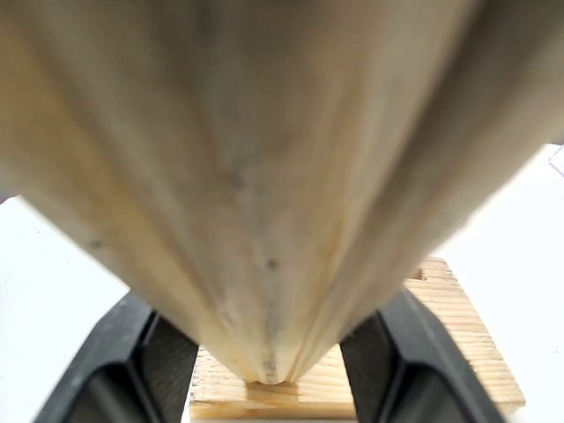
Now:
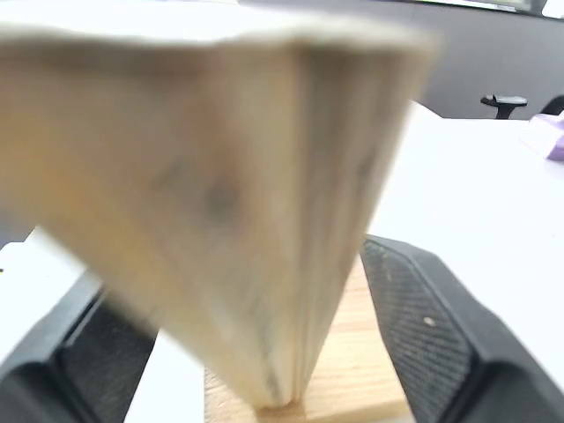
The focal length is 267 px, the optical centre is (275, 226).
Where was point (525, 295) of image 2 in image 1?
[537, 323]
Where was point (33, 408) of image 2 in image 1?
on the gripper
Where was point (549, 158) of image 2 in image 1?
out of view
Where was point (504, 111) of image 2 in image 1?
hidden
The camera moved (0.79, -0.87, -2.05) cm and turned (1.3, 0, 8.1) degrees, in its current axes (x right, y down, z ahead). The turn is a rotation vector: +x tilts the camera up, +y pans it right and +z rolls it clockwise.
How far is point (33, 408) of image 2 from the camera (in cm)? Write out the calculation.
Match in image 1: it moves with the camera, so can't triangulate
Depth by eye ≈ 4.7 cm
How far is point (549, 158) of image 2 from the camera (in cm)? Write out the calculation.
Match in image 1: out of view, so can't triangulate
Depth by eye ≈ 54.1 cm
